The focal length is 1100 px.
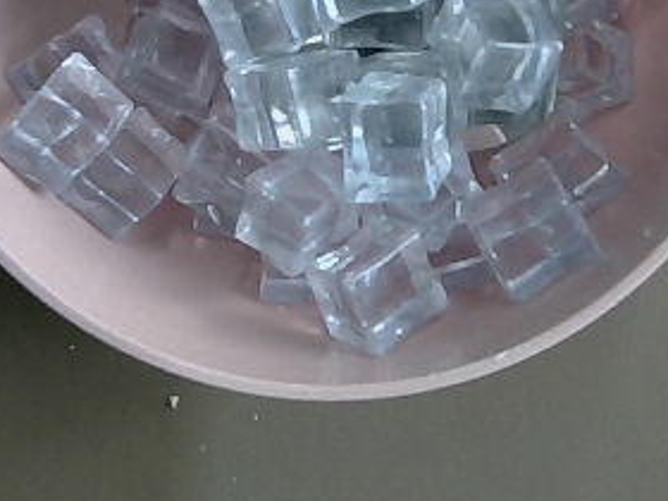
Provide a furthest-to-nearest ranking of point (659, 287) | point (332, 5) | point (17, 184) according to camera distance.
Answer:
point (659, 287) → point (17, 184) → point (332, 5)

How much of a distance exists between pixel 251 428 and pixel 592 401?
10.5cm

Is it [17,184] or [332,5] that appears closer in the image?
[332,5]

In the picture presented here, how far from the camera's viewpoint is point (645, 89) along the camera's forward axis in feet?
0.928

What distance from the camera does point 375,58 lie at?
0.813 feet

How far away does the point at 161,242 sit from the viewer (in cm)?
29.0

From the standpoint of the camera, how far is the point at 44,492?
346 mm

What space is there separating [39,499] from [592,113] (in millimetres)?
204

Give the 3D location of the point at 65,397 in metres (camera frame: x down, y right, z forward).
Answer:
(0.045, -0.083, 0.343)

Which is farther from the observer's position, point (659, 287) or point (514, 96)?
point (659, 287)

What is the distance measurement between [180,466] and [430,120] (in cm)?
15.6

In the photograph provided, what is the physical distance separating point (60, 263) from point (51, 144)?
0.033 meters

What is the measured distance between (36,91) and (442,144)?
101 millimetres

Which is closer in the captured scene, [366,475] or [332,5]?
[332,5]

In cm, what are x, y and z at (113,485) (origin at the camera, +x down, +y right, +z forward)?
(7.2, -6.8, 34.6)

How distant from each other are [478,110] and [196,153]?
7.4 centimetres

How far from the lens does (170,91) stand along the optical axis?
27.7cm

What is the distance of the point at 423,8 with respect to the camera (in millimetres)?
243

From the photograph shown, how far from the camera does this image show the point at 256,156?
0.269 meters

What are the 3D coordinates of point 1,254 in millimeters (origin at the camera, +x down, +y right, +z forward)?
(1, -72, 238)

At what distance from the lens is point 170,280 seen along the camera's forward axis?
28.0 cm

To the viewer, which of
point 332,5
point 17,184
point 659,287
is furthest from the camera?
point 659,287

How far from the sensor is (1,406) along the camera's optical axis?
1.126 ft
